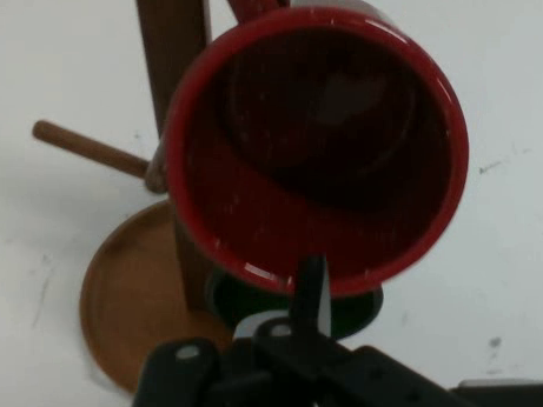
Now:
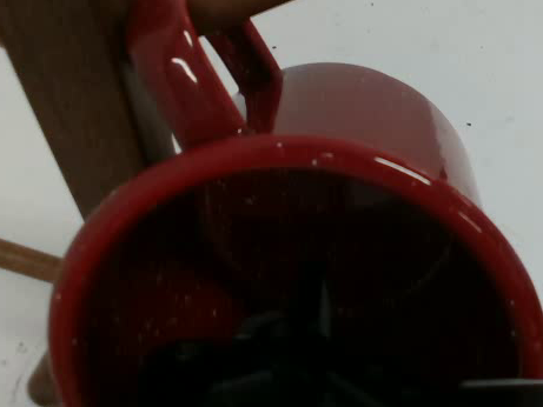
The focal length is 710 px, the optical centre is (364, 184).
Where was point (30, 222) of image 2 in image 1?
[43, 159]
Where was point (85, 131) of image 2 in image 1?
[171, 25]
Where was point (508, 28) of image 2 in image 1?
[446, 4]
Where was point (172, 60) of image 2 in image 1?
out of view
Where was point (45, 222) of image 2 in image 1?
[57, 159]
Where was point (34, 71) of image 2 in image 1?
out of view
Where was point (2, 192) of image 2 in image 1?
[17, 134]
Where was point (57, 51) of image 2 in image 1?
out of view
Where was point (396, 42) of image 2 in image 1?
hidden
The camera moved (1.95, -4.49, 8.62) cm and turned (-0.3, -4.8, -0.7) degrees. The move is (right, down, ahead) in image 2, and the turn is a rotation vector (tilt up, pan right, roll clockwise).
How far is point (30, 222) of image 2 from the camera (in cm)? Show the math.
In image 1: (43, 159)
Lens distortion: small
With the camera's turn undone = (43, 159) rotated by (0.3, 4.8, 0.7) degrees = (112, 153)
Disparity in x = 112 - 30 = 82 px
Pixels from centre = 112 - 364 = -252 px
Depth = (focal length * move right - pixels from centre * move ahead) / disparity = (710 * 1.95 - (-252) * 8.62) / 82 = (1384.5 - (-2172.24)) / 82 = 3556.74 / 82 = 43.4 cm
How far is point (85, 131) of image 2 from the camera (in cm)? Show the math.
In image 1: (171, 25)
Lens distortion: small
With the camera's turn undone = (171, 25) rotated by (0.3, 4.8, 0.7) degrees = (235, 22)
Disparity in x = 235 - 85 = 150 px
Pixels from centre = 235 - 364 = -129 px
Depth = (focal length * move right - pixels from centre * move ahead) / disparity = (710 * 1.95 - (-129) * 8.62) / 150 = (1384.5 - (-1111.98)) / 150 = 2496.48 / 150 = 16.6 cm
